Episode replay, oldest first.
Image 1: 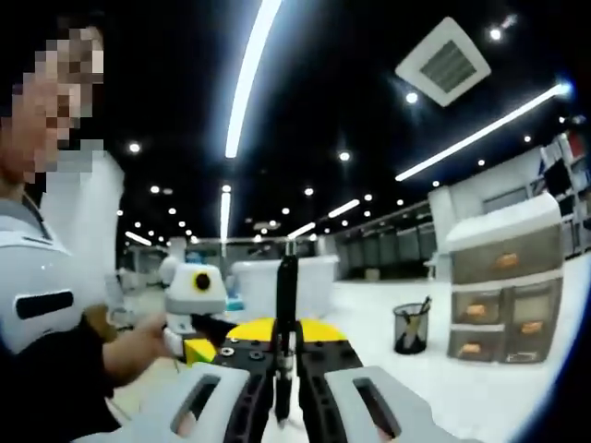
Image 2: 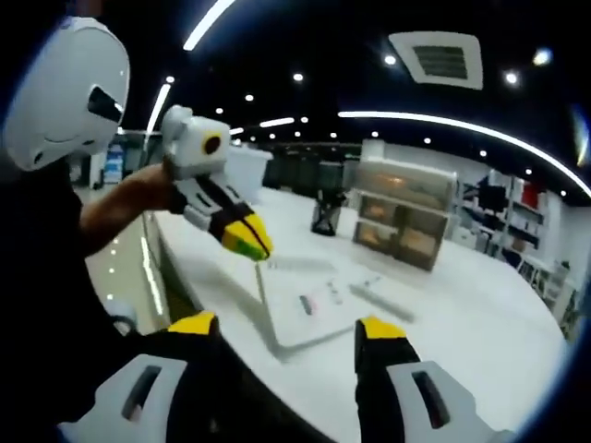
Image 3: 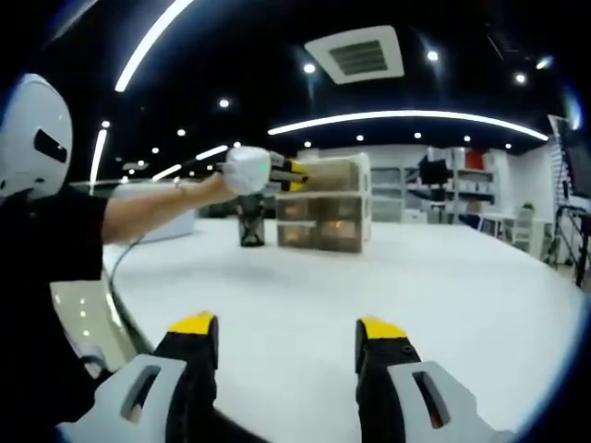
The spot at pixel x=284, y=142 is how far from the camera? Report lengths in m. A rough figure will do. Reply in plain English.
Looks like 5.3 m.
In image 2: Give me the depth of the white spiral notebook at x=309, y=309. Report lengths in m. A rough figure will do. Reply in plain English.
0.2 m, roughly.
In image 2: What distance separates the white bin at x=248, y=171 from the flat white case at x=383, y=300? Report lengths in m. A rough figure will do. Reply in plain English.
It comes to 0.7 m.
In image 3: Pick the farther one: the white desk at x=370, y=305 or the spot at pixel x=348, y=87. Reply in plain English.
The spot at pixel x=348, y=87, by depth.
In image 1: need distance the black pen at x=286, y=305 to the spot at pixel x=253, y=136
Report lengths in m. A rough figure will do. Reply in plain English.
Around 2.9 m.
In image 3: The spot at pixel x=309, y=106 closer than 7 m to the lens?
yes
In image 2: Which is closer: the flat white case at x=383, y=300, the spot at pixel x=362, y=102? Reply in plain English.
The flat white case at x=383, y=300 sits closer.
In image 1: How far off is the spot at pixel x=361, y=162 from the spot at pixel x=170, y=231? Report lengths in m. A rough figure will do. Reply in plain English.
6.1 m or so.
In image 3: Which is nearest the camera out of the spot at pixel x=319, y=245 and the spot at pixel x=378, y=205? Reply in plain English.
That's the spot at pixel x=319, y=245.
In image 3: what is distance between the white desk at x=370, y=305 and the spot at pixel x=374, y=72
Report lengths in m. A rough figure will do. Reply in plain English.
Estimated: 2.6 m.
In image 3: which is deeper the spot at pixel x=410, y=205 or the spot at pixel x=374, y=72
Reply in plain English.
That would be the spot at pixel x=410, y=205.
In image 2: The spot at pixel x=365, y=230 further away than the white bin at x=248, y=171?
no
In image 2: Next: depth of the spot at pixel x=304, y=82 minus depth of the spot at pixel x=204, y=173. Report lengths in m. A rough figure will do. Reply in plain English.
by 2.7 m
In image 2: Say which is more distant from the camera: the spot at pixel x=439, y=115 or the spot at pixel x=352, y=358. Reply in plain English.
The spot at pixel x=439, y=115.
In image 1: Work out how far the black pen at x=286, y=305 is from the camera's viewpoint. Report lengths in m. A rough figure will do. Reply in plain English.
About 0.1 m from the camera.
